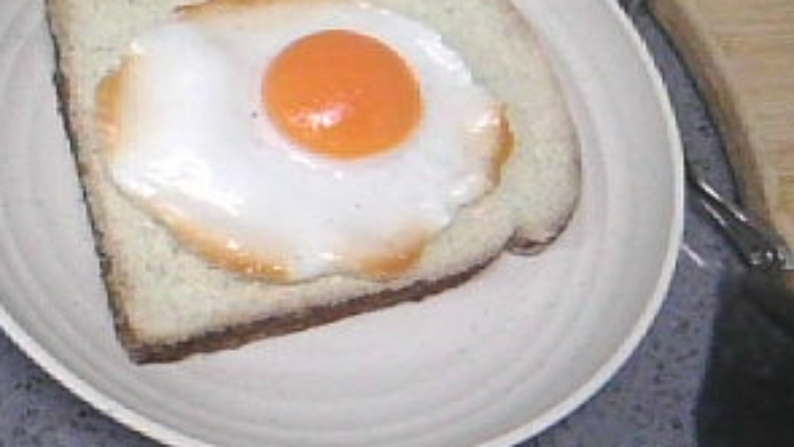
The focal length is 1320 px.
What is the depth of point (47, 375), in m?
0.310
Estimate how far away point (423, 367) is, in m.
0.324
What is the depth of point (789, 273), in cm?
35.1
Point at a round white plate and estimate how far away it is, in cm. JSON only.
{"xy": [434, 383], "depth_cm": 32.0}
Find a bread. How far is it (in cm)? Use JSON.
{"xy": [178, 308], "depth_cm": 30.7}
